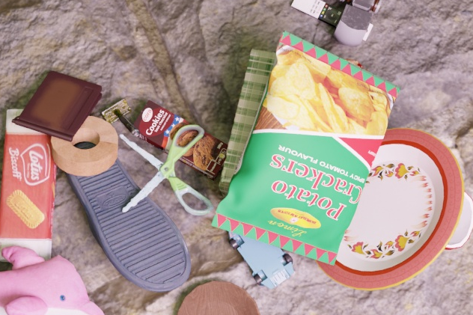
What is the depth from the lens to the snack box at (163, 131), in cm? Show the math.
Opposite edges: (137, 115), (223, 166)
Real size parallel to the image plane ~ 14.6 cm
Size in the image = sqrt((223 - 137)**2 + (166 - 115)**2) = 100 px
Focal length ~ 690 px
Depth = focal length * real size / size in the image = 690 * 14.6 / 100 = 100.7 cm
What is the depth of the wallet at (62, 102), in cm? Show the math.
Opposite edges: (13, 121), (101, 87)
Real size parallel to the image plane ~ 13.7 cm
Size in the image = sqrt((101 - 13)**2 + (121 - 87)**2) = 94 px
Depth = focal length * real size / size in the image = 690 * 13.7 / 94 = 100.6 cm
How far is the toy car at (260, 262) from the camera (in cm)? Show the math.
Opposite edges: (233, 233), (270, 288)
Real size parallel to the image plane ~ 9.5 cm
Size in the image = sqrt((270 - 233)**2 + (288 - 233)**2) = 66 px
Depth = focal length * real size / size in the image = 690 * 9.5 / 66 = 99.3 cm
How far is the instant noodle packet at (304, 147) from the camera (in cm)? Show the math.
Opposite edges: (342, 59), (272, 245)
Real size parallel to the image plane ~ 25.3 cm
Size in the image = sqrt((342 - 272)**2 + (245 - 59)**2) = 199 px
Depth = focal length * real size / size in the image = 690 * 25.3 / 199 = 87.7 cm
